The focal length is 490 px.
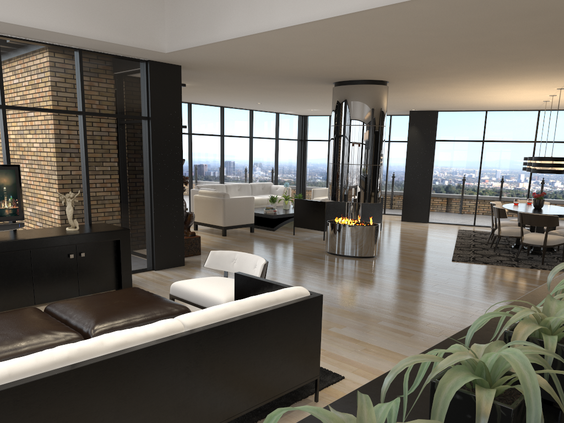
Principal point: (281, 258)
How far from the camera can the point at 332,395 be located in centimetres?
336

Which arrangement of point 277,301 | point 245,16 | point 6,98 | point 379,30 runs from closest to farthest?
point 277,301 < point 379,30 < point 245,16 < point 6,98

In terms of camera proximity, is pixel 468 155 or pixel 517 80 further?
pixel 468 155

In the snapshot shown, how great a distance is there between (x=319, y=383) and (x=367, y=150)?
5051 millimetres

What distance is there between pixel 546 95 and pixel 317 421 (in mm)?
9268

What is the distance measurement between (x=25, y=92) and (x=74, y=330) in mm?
3252

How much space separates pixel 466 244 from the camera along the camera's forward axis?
9.26 metres

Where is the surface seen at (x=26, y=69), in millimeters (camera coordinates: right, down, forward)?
(-2748, -2028, 5234)

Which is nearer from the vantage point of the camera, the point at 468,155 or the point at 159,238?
the point at 159,238

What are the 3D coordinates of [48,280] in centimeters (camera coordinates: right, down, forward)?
(-243, 24, 507)

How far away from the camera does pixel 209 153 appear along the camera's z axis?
474 inches

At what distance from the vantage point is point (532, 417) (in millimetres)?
758

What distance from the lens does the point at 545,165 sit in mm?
7722

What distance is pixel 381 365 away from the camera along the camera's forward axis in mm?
3852

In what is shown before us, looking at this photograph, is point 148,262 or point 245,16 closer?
point 245,16

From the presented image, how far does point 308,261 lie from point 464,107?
594 cm

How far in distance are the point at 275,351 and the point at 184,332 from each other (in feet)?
2.18

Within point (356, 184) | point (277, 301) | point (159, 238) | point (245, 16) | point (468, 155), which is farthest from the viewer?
point (468, 155)

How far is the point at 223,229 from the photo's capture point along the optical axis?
9.56 m

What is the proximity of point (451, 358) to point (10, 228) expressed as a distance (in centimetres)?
509

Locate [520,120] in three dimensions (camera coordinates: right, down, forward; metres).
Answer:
(5.47, -3.16, 11.16)

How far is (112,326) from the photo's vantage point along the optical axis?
10.9ft

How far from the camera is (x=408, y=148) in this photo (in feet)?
39.7
